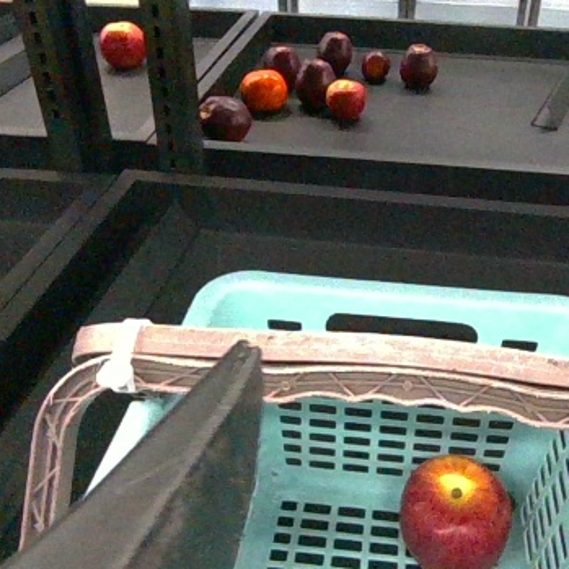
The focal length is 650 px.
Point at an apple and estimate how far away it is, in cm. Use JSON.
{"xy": [455, 516], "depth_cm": 44.0}
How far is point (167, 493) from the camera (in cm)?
6.6
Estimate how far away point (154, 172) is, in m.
0.850
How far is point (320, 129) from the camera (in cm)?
118.7
